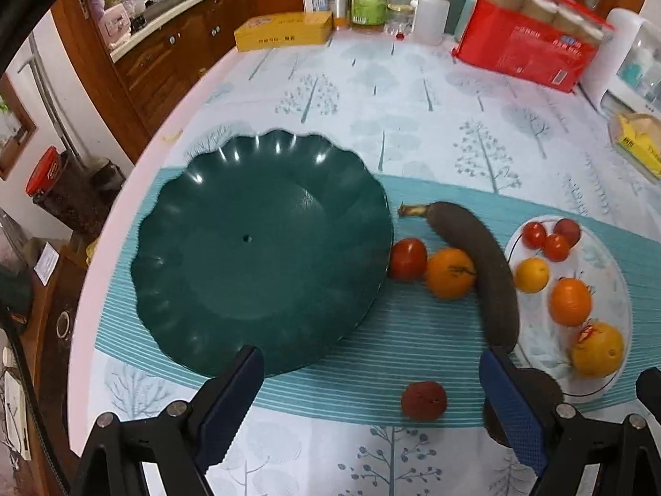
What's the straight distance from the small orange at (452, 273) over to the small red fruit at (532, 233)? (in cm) 11
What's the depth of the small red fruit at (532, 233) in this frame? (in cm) 24
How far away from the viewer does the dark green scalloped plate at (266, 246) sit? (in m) 0.23
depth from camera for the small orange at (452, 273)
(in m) 0.21
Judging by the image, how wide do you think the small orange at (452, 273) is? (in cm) 4
